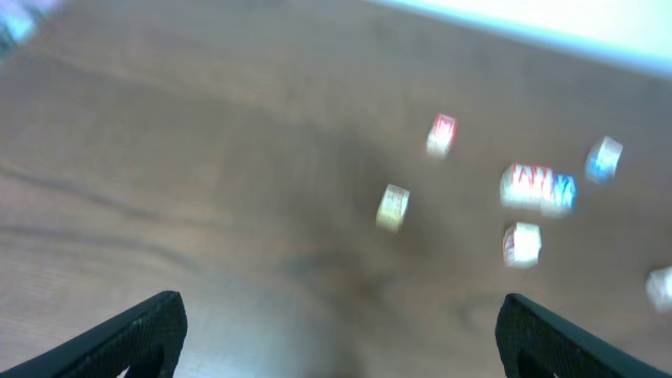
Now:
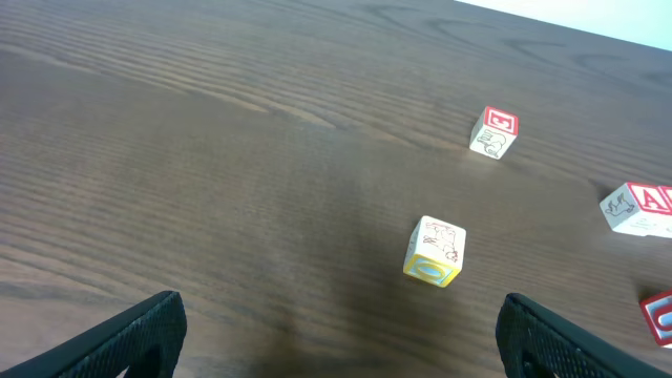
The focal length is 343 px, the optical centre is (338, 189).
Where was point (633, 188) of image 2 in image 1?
[516, 167]
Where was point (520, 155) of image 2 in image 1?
[459, 143]
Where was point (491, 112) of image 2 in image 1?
[441, 117]
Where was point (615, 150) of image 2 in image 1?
[527, 138]
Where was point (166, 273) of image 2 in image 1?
[260, 213]
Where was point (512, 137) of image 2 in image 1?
[451, 134]
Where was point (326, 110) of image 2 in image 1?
[338, 115]
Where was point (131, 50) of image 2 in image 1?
[215, 75]
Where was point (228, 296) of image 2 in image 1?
[291, 224]
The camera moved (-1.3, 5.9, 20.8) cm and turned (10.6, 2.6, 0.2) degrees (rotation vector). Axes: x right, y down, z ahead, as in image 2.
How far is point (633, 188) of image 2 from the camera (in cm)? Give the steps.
Same point in image 1: (516, 167)
Lens distortion: small
Corrected for the turn = (516, 167) rotated by (-10.6, -2.6, -0.2) degrees = (498, 230)
Shift in x = 498 − 633 = -135 px
Pixels from centre = 498 − 338 = 160 px
Depth = (focal length × move right − pixels from centre × move ahead) / shift = (343 × (-1.3) − 160 × 20.8) / (-135) = (-445.9 − 3328) / (-135) = -3773.9 / (-135) = 28.0 cm
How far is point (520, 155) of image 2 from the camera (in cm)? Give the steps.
Same point in image 1: (459, 143)
Lens distortion: small
Corrected for the turn = (459, 143) rotated by (-10.6, -2.6, -0.2) degrees = (441, 207)
Shift in x = 441 − 520 = -79 px
Pixels from centre = 441 − 338 = 103 px
Depth = (focal length × move right − pixels from centre × move ahead) / shift = (343 × (-1.3) − 103 × 20.8) / (-79) = (-445.9 − 2142.4) / (-79) = -2588.3 / (-79) = 32.8 cm
